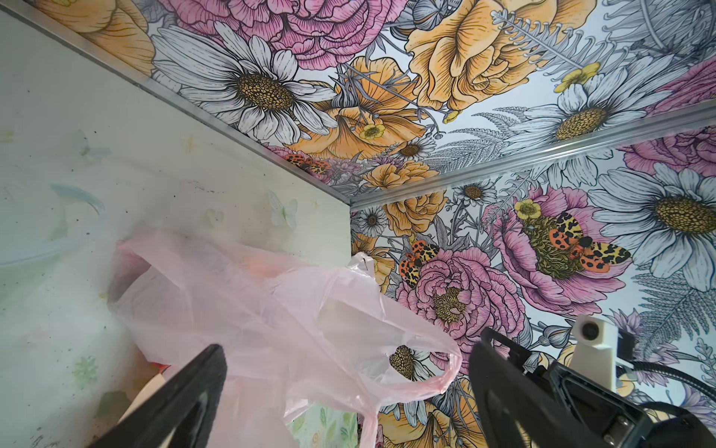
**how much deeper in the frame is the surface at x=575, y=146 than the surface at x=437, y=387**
Close to 409 mm.

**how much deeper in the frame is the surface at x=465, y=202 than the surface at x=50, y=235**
Close to 510 mm.

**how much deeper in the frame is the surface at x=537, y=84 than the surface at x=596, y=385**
Close to 271 mm.

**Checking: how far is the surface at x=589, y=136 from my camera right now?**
Approximately 661 mm.

